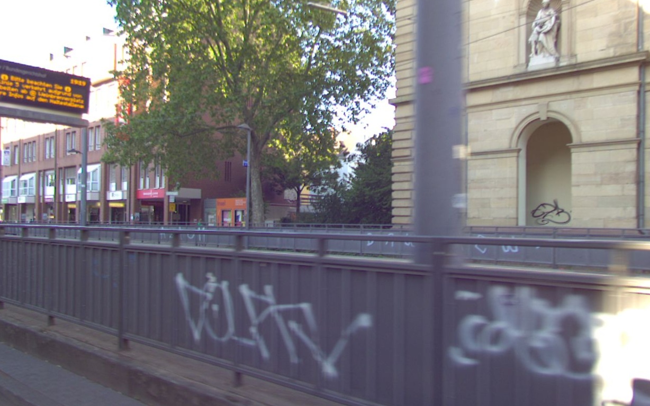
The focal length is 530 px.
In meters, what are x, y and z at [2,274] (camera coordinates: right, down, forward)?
(-3.60, 0.77, 5.86)

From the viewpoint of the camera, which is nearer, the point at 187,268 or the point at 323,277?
the point at 323,277

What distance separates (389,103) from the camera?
2228cm

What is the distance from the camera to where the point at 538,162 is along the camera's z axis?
70.8ft

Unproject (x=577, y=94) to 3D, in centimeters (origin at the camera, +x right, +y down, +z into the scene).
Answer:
(824, -346, 1736)

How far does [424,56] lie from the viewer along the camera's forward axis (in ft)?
8.47

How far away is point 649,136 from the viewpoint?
16.2m

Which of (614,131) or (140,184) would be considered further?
(140,184)

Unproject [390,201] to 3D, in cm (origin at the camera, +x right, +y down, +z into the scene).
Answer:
(328, -8, 2627)

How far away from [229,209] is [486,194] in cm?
2434

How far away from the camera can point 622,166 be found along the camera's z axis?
53.9ft

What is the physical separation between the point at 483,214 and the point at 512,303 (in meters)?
10.9

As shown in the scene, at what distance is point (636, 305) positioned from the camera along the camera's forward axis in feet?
28.9

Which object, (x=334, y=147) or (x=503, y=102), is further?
(x=334, y=147)

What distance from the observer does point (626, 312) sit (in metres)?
7.98

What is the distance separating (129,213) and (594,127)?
35.9 metres

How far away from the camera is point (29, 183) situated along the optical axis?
56364 mm

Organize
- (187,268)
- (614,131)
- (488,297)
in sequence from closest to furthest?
(488,297) < (187,268) < (614,131)

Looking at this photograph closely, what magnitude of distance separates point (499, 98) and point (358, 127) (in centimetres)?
1053

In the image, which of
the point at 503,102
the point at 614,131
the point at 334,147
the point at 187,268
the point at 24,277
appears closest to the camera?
the point at 24,277

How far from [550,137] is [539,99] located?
374 centimetres

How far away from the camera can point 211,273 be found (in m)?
13.8

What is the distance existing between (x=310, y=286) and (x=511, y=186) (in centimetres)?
1047
